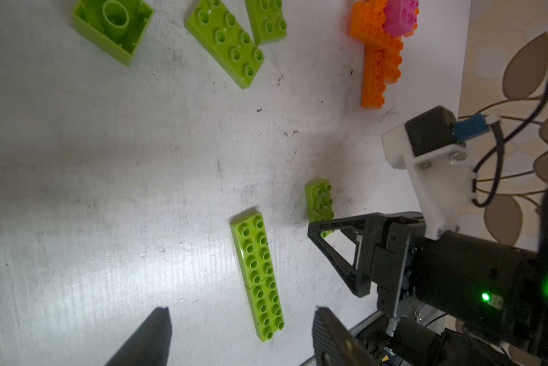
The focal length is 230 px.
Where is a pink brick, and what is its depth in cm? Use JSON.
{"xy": [402, 6], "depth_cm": 25.1}
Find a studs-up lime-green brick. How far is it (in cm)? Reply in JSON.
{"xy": [213, 25], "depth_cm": 16.9}
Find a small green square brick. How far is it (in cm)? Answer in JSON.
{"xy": [267, 10], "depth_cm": 18.9}
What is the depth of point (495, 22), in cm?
47.5
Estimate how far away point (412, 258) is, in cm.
17.5
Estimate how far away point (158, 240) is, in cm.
17.5
